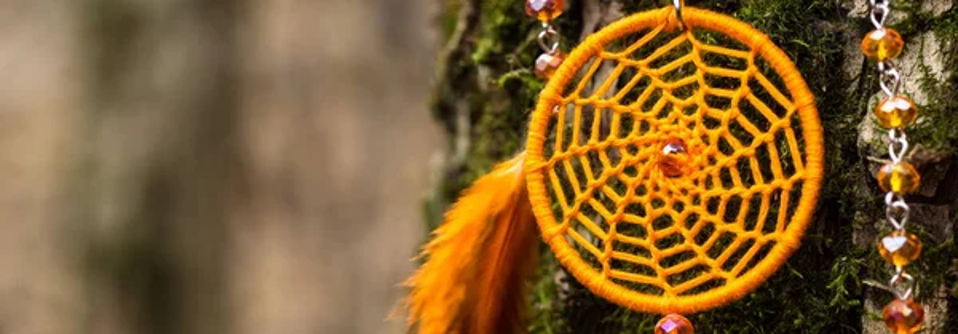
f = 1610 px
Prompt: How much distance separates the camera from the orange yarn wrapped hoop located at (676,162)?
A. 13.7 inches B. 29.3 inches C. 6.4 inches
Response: A

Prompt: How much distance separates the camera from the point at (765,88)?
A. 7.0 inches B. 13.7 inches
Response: B

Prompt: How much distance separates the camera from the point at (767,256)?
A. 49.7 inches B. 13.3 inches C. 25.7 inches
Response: B

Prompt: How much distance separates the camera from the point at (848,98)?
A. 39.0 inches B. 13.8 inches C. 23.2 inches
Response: B

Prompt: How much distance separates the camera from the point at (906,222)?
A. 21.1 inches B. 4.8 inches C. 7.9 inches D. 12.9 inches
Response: D

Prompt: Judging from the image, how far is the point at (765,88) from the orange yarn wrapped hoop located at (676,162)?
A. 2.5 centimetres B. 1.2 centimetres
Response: A

